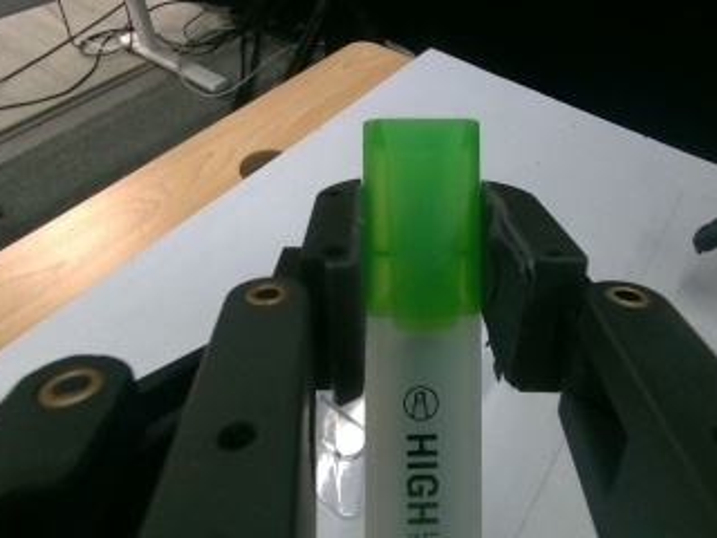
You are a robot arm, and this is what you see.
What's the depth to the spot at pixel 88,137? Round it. The camera is 142 centimetres from the spot at pixel 88,137.
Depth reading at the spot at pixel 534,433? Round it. Around 27 centimetres.
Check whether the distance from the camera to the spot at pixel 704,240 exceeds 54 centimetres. no
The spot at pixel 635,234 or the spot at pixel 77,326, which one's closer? the spot at pixel 77,326
